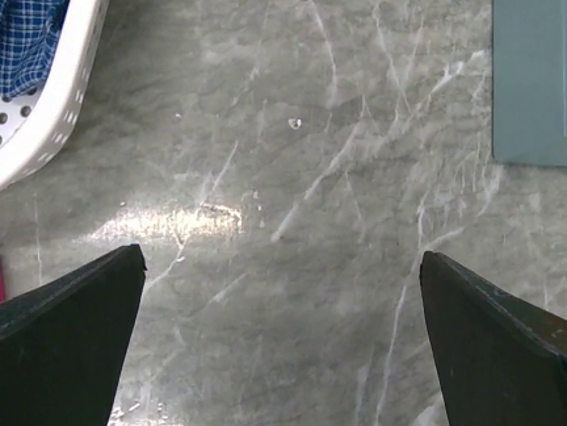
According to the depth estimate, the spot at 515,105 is 27.1 cm from the camera.
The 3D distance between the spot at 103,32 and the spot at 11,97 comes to 6.0 cm.
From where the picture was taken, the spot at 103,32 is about 28.2 cm away.
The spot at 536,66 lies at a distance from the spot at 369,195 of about 10.8 cm.
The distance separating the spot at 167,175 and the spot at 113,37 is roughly 8.2 cm.
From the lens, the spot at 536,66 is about 25.1 cm away.
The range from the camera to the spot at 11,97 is 27.3 cm.
